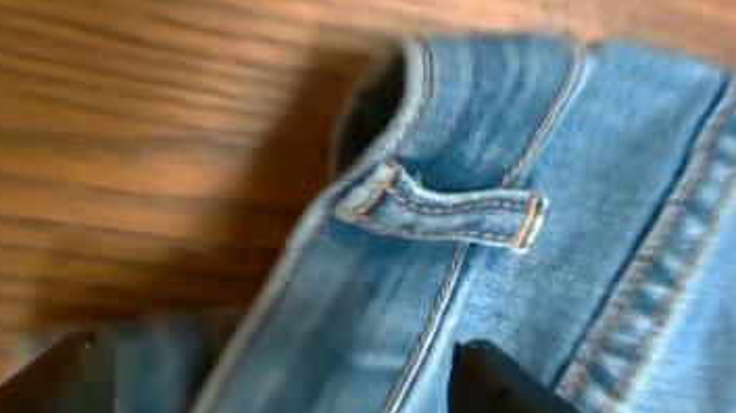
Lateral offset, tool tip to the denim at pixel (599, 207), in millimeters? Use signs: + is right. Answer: +65
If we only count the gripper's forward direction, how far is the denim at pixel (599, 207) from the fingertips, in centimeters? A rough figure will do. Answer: 5
